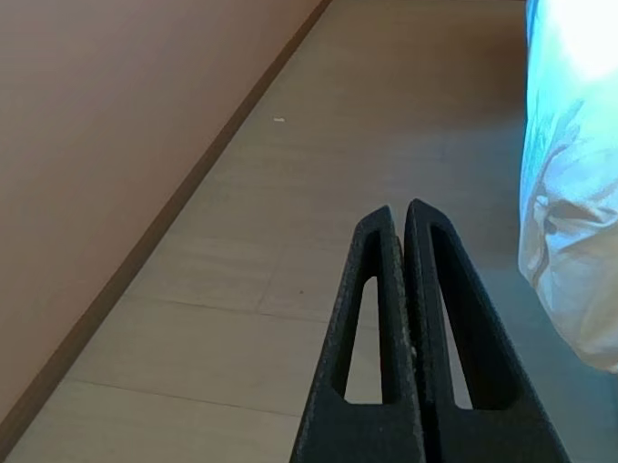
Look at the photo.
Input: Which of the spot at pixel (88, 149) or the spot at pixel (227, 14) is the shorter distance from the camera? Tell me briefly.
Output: The spot at pixel (88, 149) is the nearer one.
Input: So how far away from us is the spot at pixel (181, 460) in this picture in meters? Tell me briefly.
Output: I'd say 0.85 meters.
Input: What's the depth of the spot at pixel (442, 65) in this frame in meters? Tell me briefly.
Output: 1.97 meters, roughly.
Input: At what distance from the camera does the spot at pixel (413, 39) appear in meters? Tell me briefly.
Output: Looks like 2.17 meters.
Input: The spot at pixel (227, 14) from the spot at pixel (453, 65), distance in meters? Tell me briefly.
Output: Just about 0.82 meters.
